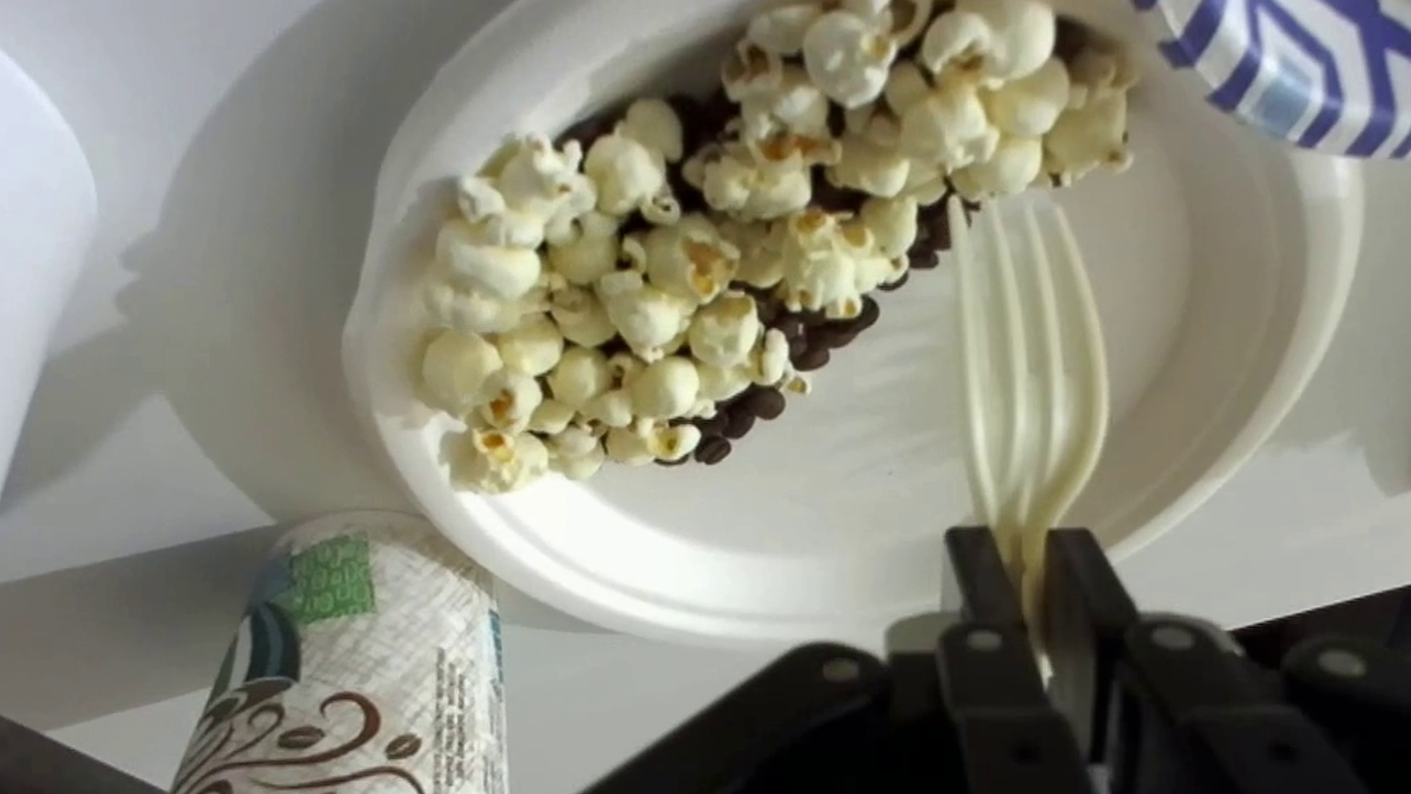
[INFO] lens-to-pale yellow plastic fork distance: 7 inches
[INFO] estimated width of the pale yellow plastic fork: 1 inch
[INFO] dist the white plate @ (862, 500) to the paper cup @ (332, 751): 6 inches
